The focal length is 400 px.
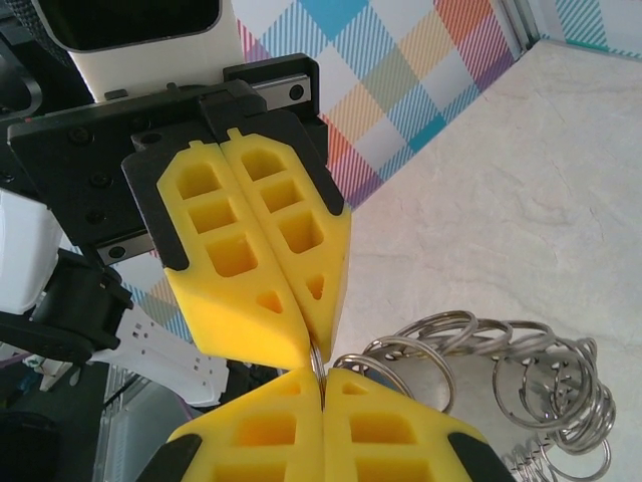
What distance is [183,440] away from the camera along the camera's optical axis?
0.063 m

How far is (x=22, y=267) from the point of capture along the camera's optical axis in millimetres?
303

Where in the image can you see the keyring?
(502, 387)

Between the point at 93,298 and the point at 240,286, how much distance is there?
379 mm

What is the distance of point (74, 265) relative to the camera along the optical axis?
39.9 centimetres

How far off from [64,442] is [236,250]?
3.317 metres

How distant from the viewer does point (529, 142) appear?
60.4 cm

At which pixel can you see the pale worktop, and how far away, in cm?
[563,181], 53.4 cm

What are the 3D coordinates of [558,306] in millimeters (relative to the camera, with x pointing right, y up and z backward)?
(282, -75, -456)

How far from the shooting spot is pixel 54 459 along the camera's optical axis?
255.6cm

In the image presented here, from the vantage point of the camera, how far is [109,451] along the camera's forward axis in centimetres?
91.4

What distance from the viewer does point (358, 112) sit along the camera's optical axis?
29.39 inches

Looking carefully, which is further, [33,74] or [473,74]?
[473,74]

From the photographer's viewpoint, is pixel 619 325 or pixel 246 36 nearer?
pixel 619 325

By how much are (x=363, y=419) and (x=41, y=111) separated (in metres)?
0.199

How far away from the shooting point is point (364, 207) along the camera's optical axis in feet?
2.543

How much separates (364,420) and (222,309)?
4.1 centimetres

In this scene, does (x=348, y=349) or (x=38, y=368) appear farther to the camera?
(x=38, y=368)

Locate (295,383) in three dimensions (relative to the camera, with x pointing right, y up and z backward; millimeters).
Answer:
(-4, -30, -83)
